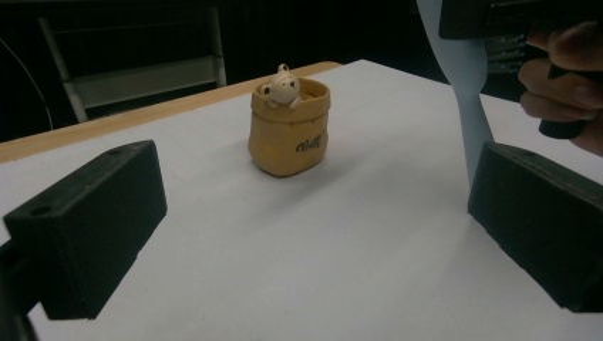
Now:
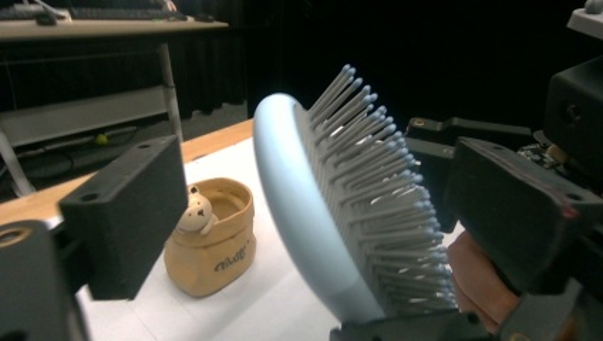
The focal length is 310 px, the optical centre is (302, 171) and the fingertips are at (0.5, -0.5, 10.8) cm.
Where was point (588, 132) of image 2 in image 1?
out of view
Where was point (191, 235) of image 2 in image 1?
[280, 108]
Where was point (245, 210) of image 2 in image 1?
[324, 98]
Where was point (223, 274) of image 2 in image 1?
[302, 158]
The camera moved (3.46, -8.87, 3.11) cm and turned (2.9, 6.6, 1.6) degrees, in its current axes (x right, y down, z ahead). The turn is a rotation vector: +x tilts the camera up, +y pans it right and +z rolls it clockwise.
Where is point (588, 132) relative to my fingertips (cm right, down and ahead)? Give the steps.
In image 1: out of view, so can't triangulate
Depth by eye ≈ 10.5 cm
Right of the camera = (x − centre x) × depth / focal length = (588 − 302) × 10.5 / 310 = 9.7 cm
Down from the camera = (y − centre y) × depth / focal length = (132 − 171) × 10.5 / 310 = -1.3 cm
Offset = (right, down, depth) − fingertips = (9.7, -1.3, 10.5) − (0.5, -0.5, 10.8) = (9.2, -0.8, -0.3) cm
Between the fingers? no
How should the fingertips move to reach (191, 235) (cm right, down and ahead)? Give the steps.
In image 1: (280, 108)
Lens distortion: small
Corrected for the turn = (280, 108) rotated by (-2.9, -6.6, -1.6) degrees = (242, 125)
Shift in y = 125 − 235 = -110 px
Pixels from centre = 125 − 171 = -46 px
Depth = (focal length × move down − pixels from centre × move ahead) / shift = (310 × (-8.87) − (-46) × 3.11) / (-110) = (-2749.7 − (-143.06)) / (-110) = -2606.64 / (-110) = 23.7 cm
Right of the camera = (x − centre x) × depth / focal length = (191 − 302) × 23.7 / 310 = -8.5 cm
Down from the camera = (y − centre y) × depth / focal length = (235 − 171) × 23.7 / 310 = 4.9 cm
Offset = (right, down, depth) − fingertips = (-8.5, 4.9, 23.7) − (0.5, -0.5, 10.8) = (-9.0, 5.4, 12.9) cm
Between the fingers? no
